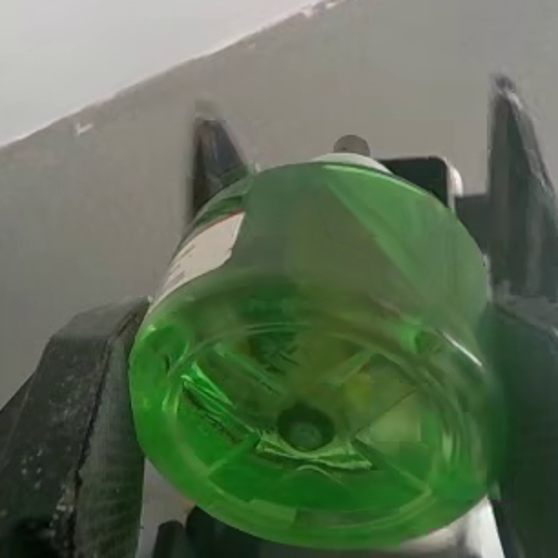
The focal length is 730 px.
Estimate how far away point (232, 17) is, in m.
0.618
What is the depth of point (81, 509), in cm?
6.3
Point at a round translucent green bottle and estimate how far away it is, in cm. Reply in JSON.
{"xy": [316, 392], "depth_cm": 8.1}
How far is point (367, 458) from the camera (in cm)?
8.6
